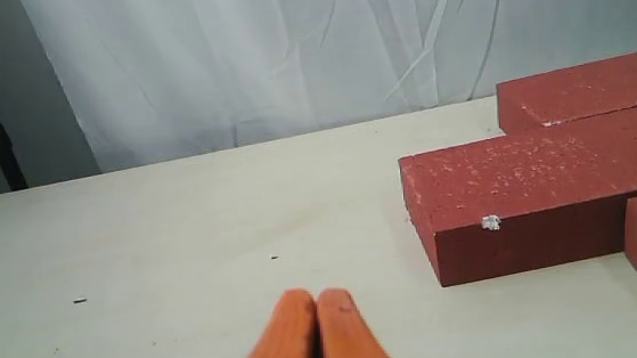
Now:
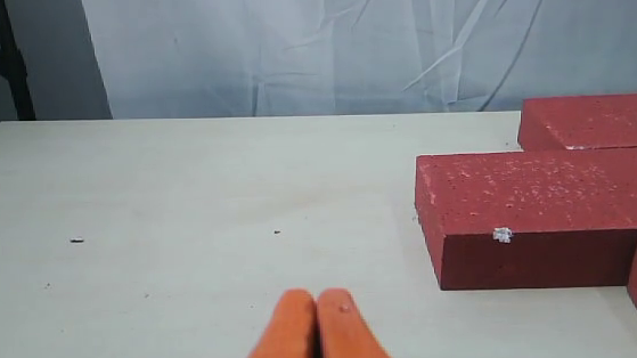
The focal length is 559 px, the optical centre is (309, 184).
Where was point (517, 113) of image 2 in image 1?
[493, 99]
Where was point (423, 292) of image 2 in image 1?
[424, 292]
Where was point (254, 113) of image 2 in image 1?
[238, 144]
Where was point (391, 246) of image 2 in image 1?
[388, 252]
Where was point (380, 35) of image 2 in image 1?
[346, 48]
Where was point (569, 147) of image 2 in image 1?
[546, 124]
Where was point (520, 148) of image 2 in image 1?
[500, 133]
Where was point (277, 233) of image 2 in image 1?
[274, 258]
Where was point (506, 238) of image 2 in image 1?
[495, 225]
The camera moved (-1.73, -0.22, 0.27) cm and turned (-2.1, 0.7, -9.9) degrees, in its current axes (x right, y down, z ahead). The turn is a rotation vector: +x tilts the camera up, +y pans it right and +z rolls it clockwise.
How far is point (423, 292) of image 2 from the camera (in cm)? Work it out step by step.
In image 1: (424, 292)
Lens distortion: small
Without the rotation = (424, 292) rotated by (2.1, -0.7, 9.9) degrees = (398, 288)
Parallax in x = 398 - 423 = -25 px
Pixels from centre = 398 - 309 = 89 px
Depth = (focal length · move right - pixels from centre · move ahead) / parallax = (559 · (-1.73) - 89 · 0.27) / (-25) = (-967.07 - 24.03) / (-25) = -991.1 / (-25) = 39.6 cm
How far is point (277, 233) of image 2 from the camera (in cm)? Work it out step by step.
In image 1: (274, 258)
Lens distortion: small
Without the rotation = (274, 258) rotated by (2.1, -0.7, 9.9) degrees = (257, 230)
Parallax in x = 257 - 277 = -20 px
Pixels from centre = 257 - 309 = -52 px
Depth = (focal length · move right - pixels from centre · move ahead) / parallax = (559 · (-1.73) - (-52) · 0.27) / (-20) = (-967.07 - (-14.04)) / (-20) = -953.03 / (-20) = 47.7 cm
